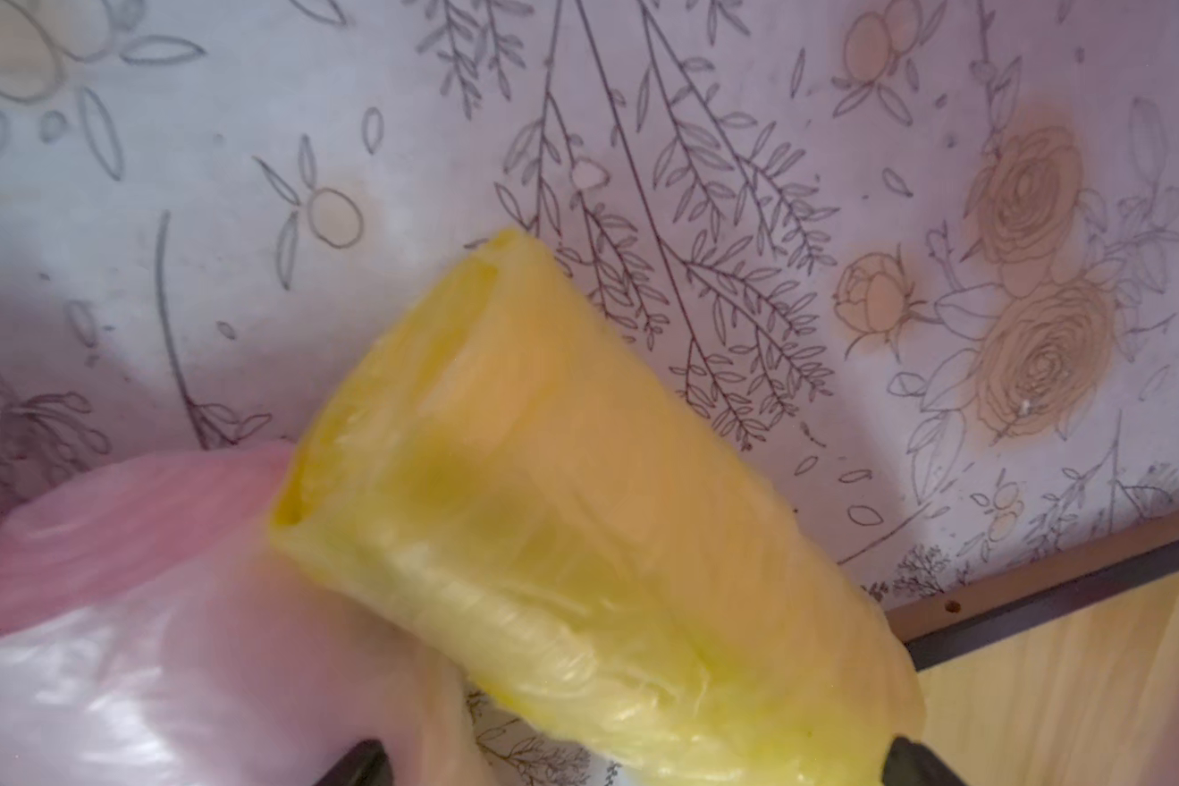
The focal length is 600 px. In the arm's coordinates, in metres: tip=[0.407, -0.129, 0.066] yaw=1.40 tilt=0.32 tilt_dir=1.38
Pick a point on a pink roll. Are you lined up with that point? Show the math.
Pink roll: pixel (155, 683)
Spot straight below the gripper: (582, 557)
Gap right in the image ~ -0.062 m
Gap up in the image ~ 0.026 m (measured in the arm's xy plane; from this camera angle, the point appears below the landing spot)
Image right, in the arm's axes = (cos(yaw), sin(yaw)) = (cos(1.40), sin(1.40)) = (0.170, 0.985)
Image up, in the arm's axes = (-sin(yaw), cos(yaw)) = (-0.985, 0.170)
Move = gap right * image right + gap up * image up = -0.062 * (0.170, 0.985) + 0.026 * (-0.985, 0.170) = (-0.036, -0.057) m
Target = tip + move = (0.407, -0.129) + (-0.036, -0.057) = (0.371, -0.186) m
Length of the move = sqrt((-0.036)**2 + (-0.057)**2) = 0.067 m
Lined up (within 0.02 m)? 0.067 >= 0.02, so no
